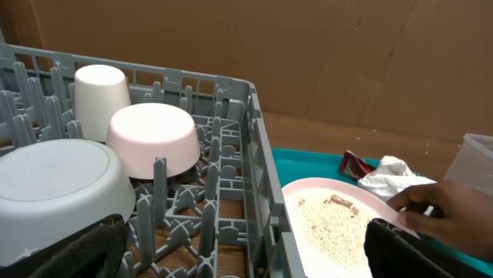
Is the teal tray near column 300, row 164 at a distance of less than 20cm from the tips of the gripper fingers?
no
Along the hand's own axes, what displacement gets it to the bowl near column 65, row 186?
left: 14.3cm; down: 4.8cm; forward: 9.0cm
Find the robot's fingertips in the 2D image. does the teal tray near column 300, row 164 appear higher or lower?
higher
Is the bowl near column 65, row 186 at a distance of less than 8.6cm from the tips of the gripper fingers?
no
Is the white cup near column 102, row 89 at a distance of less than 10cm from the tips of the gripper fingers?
no
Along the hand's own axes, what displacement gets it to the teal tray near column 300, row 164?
right: 9.5cm; down: 16.3cm; forward: 30.8cm
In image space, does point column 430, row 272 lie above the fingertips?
no
